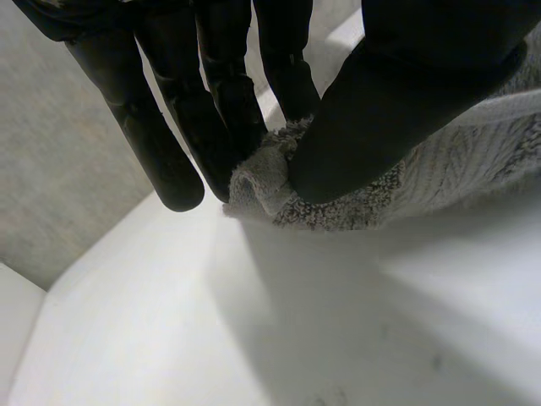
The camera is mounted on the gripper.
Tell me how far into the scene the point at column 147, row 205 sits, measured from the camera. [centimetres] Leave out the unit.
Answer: 59.2
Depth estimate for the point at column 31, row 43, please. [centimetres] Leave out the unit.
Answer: 51.2
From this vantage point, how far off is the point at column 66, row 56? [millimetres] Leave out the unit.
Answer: 535
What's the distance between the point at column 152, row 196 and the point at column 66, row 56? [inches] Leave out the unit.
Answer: 10.5
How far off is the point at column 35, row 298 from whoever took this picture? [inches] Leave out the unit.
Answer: 21.1
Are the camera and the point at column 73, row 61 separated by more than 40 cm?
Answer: yes
